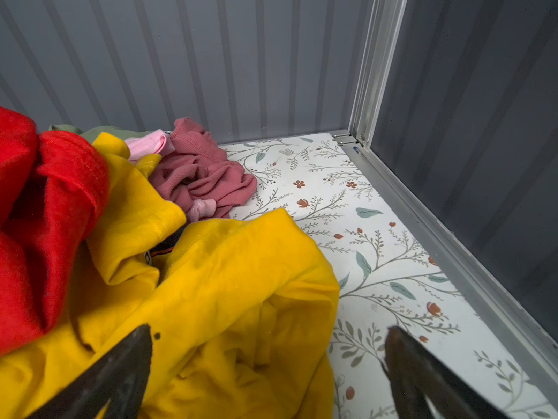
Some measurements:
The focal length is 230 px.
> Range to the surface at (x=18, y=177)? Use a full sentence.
The distance between the camera and the surface at (x=18, y=177) comes out to 10.8 cm.
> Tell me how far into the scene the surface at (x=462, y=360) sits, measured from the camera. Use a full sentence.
The z-distance from the camera to the surface at (x=462, y=360) is 18.8 cm.
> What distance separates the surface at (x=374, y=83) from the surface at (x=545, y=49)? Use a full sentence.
The distance of the surface at (x=374, y=83) from the surface at (x=545, y=49) is about 24.6 cm.
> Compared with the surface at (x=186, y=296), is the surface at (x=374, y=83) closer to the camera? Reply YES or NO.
NO
